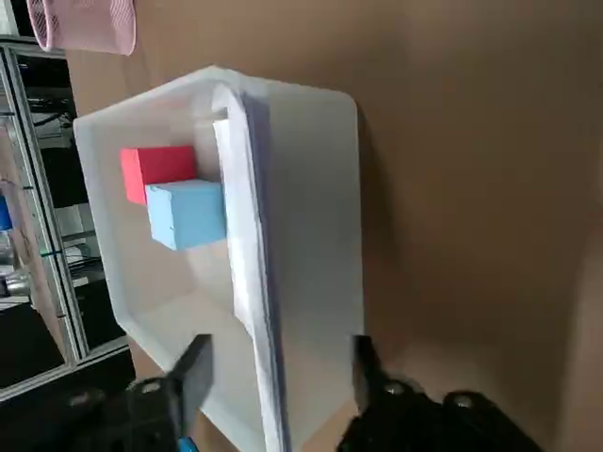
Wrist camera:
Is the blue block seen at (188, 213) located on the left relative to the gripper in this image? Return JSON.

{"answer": true}

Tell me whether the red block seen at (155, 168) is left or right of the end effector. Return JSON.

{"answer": "left"}

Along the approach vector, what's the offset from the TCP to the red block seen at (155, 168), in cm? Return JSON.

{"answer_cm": 24.4}

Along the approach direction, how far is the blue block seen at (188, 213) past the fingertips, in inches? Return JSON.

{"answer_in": 8.2}

